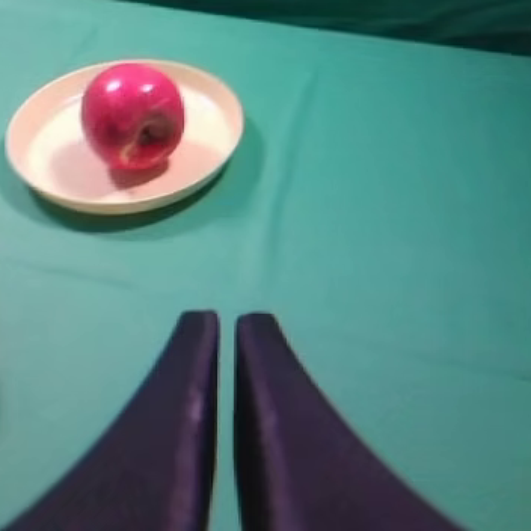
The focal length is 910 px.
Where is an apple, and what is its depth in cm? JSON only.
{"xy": [133, 113], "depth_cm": 56.5}
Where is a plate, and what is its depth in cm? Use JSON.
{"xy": [210, 144], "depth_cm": 65.9}
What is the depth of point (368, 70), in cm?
74.5
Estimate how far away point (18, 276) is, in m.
0.547
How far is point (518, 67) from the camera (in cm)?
76.1
